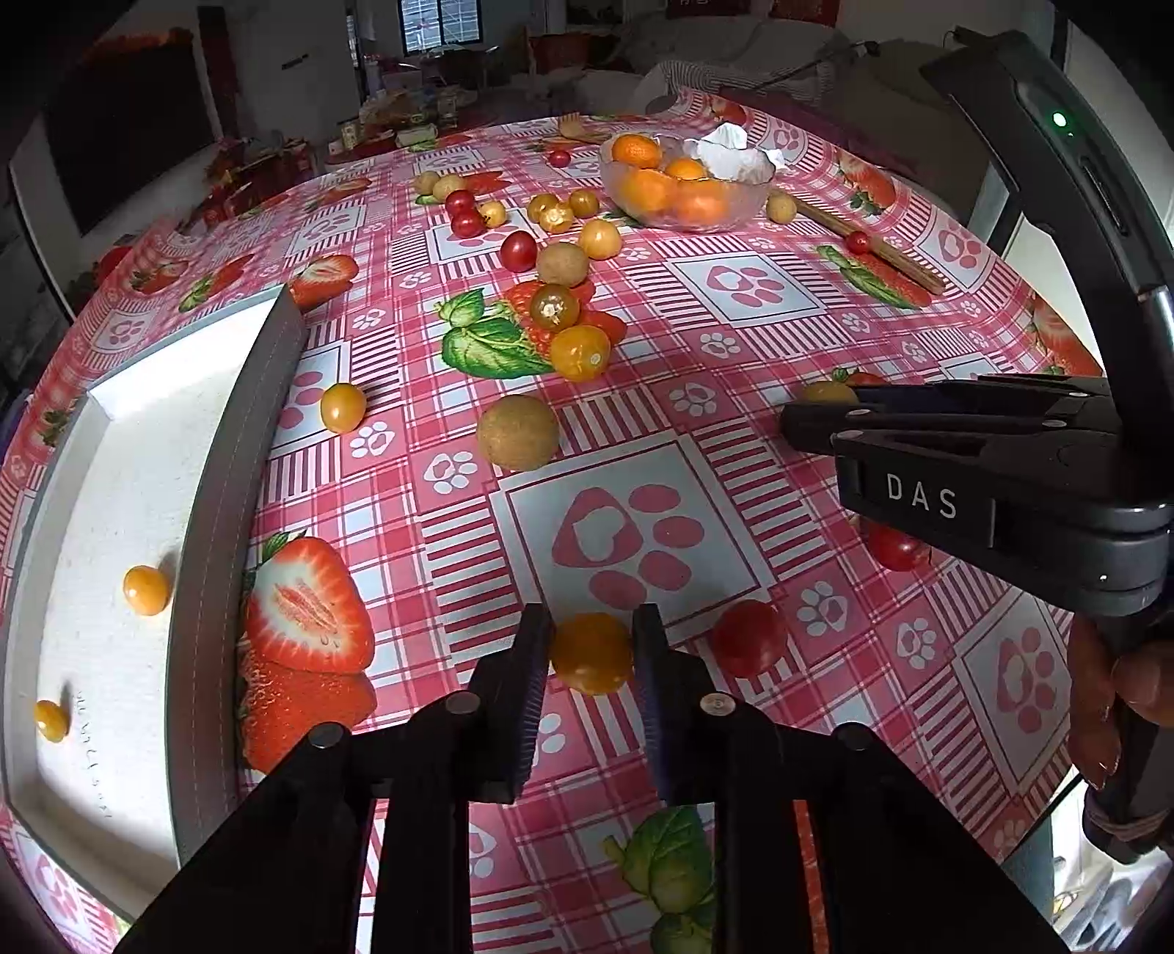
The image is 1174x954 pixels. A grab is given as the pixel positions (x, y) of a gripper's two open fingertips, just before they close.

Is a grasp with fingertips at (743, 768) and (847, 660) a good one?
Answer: No

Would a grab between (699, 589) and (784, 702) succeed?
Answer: Yes

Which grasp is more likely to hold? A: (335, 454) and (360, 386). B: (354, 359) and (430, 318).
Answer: A

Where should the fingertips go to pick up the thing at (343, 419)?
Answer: [[307, 446], [390, 390]]

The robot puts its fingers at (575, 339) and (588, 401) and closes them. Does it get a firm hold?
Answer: Yes

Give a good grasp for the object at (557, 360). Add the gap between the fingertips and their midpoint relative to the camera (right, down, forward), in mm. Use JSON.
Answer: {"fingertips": [[502, 370], [658, 365]], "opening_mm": 64, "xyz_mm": [-5, -55, 179]}

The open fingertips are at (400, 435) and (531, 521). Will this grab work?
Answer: No

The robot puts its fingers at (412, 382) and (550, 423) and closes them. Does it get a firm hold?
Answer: No

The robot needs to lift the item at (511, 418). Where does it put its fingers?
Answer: [[453, 466], [591, 437]]

